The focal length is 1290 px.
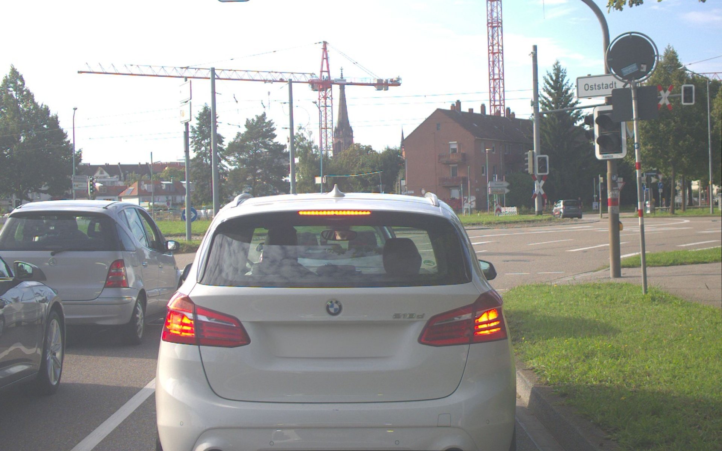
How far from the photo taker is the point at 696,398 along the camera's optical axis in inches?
334

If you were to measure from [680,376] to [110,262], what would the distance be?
6219mm

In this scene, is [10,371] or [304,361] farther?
[10,371]

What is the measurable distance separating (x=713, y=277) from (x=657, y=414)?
1494cm

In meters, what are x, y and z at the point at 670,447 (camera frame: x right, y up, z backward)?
(1.69, -1.22, -6.97)

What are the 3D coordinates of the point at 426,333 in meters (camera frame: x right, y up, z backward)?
(0.31, -0.51, -5.86)

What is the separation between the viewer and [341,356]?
5.87 meters

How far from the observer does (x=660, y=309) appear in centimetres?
1538

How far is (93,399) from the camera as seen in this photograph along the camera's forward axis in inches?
398

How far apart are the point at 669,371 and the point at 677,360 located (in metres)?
0.62

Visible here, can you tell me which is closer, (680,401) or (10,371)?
(680,401)

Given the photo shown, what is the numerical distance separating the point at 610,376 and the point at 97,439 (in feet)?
13.0

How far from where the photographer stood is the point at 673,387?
29.7 feet

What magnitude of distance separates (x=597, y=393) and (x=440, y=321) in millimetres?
3502

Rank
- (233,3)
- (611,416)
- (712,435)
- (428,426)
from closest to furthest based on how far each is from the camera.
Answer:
(428,426), (712,435), (611,416), (233,3)

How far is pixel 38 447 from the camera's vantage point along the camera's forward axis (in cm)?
820

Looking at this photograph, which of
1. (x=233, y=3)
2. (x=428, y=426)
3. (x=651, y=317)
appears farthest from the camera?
(x=233, y=3)

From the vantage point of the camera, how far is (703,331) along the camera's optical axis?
12776 mm

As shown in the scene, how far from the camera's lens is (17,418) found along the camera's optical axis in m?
9.30

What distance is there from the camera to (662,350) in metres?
11.3

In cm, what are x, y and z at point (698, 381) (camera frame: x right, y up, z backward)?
(251, -117, -949)

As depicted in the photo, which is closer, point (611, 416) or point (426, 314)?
point (426, 314)

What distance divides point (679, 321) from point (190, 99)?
26.9 metres
